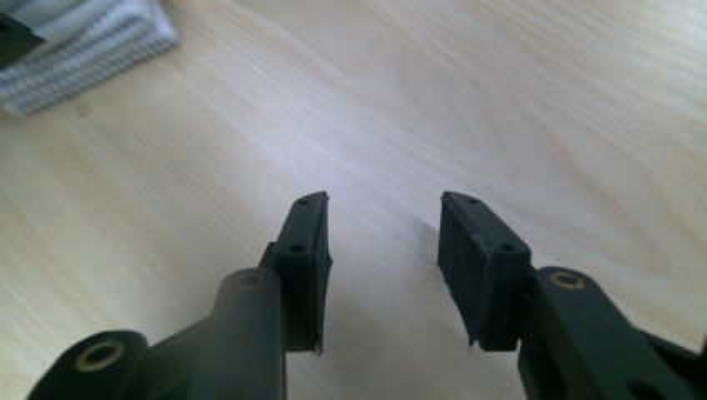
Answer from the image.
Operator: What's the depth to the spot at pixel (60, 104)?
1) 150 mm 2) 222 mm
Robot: 1
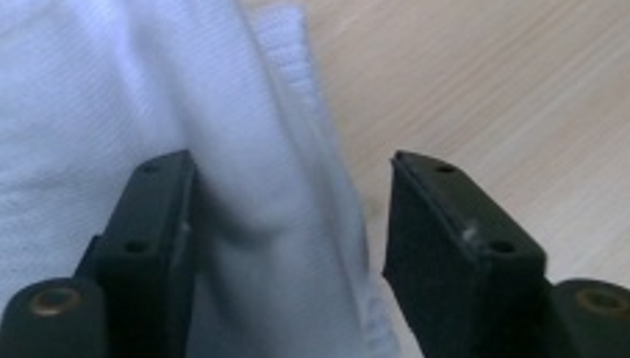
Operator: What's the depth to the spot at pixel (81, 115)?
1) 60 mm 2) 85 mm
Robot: 2
